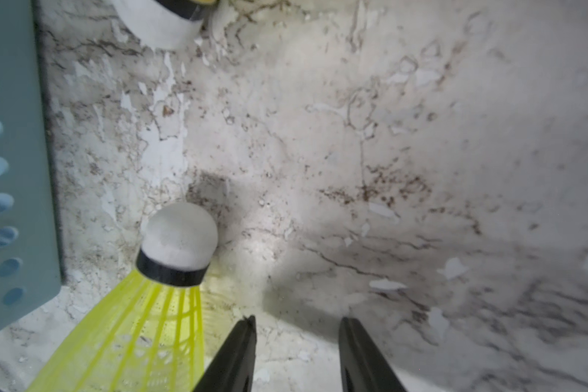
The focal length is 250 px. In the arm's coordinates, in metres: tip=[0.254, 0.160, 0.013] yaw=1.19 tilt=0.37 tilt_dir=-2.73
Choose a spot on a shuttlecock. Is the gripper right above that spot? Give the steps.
Shuttlecock: at (148, 304)
Where the gripper would land: (298, 319)
Error right in the picture ~ -0.045 m
Error up in the picture ~ 0.016 m
Picture right, in the arm's axes = (cos(yaw), sin(yaw)) = (cos(1.19), sin(1.19)) = (0.372, 0.928)
Picture up, in the arm's axes = (-sin(yaw), cos(yaw)) = (-0.928, 0.372)
Move = error right * picture right + error up * picture up = -0.045 * (0.372, 0.928) + 0.016 * (-0.928, 0.372) = (-0.032, -0.036) m
Goal = tip + move = (0.254, 0.160) + (-0.032, -0.036) = (0.222, 0.124) m
Distance to move = sqrt((-0.032)**2 + (-0.036)**2) = 0.048 m
Lined up (within 0.02 m)? 0.048 >= 0.02, so no
